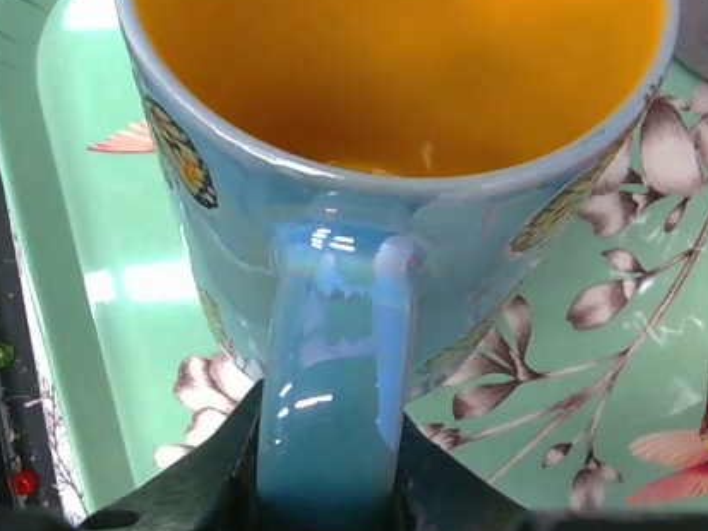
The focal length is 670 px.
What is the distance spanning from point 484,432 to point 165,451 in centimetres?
11.0

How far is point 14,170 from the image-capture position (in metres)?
0.208

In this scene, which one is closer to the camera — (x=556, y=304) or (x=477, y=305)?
(x=477, y=305)

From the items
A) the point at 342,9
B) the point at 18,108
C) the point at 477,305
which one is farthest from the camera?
the point at 18,108

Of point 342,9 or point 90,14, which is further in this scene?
point 90,14

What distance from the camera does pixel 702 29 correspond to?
19.7 centimetres

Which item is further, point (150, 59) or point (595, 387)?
point (595, 387)

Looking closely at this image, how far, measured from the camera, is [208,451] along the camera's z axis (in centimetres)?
9.7

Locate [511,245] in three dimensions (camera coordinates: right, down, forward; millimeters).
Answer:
(23, -3, 102)

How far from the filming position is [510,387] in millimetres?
226

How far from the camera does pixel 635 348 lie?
0.226 m

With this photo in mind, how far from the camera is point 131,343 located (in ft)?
0.733

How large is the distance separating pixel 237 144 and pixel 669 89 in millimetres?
183

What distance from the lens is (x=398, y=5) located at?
15.1 cm

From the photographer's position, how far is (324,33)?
155 millimetres

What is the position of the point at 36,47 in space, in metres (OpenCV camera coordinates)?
(-0.102, -0.070, 0.215)

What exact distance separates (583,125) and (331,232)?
2.26 inches

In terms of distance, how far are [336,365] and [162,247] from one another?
0.145 meters

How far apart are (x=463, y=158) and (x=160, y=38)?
0.082m

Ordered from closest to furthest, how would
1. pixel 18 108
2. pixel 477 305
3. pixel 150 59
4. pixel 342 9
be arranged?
pixel 150 59
pixel 477 305
pixel 342 9
pixel 18 108

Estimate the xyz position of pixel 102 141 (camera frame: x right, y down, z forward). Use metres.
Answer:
(-0.083, -0.040, 0.219)

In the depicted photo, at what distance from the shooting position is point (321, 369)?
9.1 centimetres
